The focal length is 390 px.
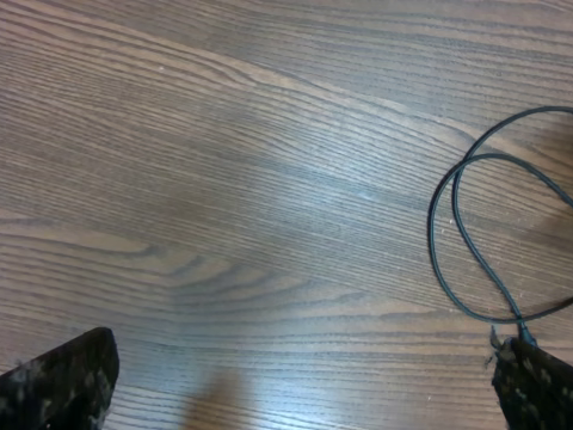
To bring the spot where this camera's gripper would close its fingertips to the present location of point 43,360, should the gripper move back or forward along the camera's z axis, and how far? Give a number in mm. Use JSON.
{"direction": "back", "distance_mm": 20}

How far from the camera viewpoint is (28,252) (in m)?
0.321

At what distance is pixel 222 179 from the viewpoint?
1.059 feet

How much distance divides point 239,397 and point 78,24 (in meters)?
0.329

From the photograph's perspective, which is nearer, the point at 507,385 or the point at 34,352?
the point at 507,385

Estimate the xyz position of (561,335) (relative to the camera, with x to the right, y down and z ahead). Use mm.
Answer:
(260, 113, 346)

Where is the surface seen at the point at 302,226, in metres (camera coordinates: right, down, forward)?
(0.014, 0.010, 0.328)

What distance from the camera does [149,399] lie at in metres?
0.335

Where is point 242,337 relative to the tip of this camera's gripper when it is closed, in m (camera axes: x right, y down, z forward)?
(-0.042, 0.070, 0.239)

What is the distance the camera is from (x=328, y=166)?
0.325 metres

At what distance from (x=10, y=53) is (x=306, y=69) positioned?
0.747ft

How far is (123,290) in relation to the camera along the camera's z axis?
32.7 cm

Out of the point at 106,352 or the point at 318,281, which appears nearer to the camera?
the point at 106,352

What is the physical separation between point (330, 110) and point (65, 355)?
0.280 metres

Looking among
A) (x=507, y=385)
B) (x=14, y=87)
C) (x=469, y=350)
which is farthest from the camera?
(x=469, y=350)

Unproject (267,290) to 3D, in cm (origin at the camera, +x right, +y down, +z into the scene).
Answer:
(-1.5, 6.4, 33.1)

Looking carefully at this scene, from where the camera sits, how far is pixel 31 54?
12.21 inches

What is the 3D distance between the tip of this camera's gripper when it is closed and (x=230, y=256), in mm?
238

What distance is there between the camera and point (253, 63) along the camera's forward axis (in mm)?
317

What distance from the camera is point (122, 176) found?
1.048ft

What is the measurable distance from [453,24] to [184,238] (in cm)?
29.0

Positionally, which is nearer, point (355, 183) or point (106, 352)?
point (106, 352)

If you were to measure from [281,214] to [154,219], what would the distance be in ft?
0.337

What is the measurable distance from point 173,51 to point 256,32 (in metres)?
0.067

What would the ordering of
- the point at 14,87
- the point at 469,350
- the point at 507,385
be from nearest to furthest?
the point at 507,385 < the point at 14,87 < the point at 469,350

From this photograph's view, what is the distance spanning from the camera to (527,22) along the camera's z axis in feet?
1.058

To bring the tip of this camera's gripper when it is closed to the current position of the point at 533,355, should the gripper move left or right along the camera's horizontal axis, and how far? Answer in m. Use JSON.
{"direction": "right", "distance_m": 0.047}
